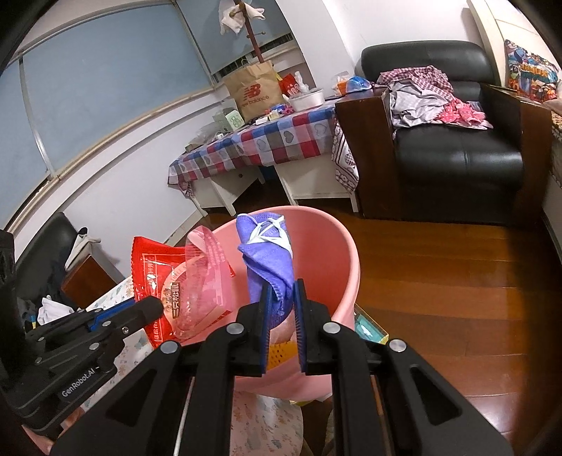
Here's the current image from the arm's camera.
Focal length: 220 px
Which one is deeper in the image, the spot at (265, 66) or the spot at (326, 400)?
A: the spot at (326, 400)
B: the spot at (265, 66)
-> B
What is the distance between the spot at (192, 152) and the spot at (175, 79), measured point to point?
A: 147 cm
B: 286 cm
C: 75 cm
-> C
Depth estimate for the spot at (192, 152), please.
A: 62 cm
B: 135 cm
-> B
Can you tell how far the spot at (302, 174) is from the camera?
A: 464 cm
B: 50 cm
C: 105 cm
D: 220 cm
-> C
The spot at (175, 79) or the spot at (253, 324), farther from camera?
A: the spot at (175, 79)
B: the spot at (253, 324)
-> A
